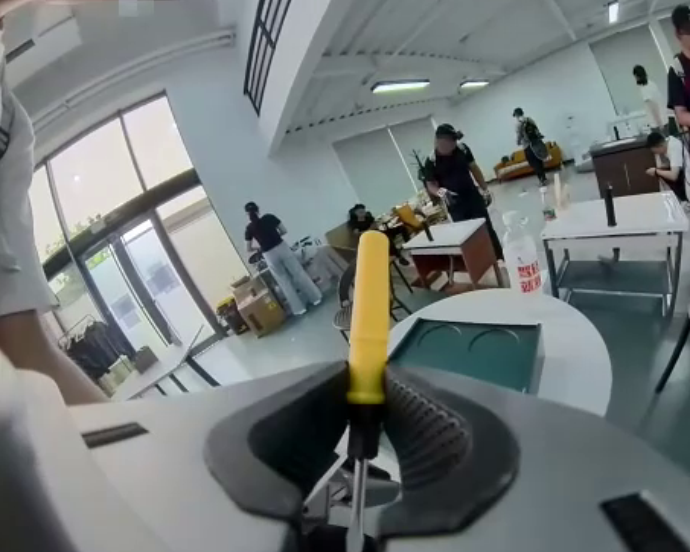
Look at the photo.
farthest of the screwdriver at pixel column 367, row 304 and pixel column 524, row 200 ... Pixel column 524, row 200
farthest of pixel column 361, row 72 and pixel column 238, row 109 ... Pixel column 238, row 109
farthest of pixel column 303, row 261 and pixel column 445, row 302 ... Pixel column 303, row 261
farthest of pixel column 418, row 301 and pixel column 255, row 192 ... Pixel column 255, row 192
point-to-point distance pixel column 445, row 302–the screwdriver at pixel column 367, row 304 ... 1.9 ft
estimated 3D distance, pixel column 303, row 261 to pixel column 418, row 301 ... 6.5 ft
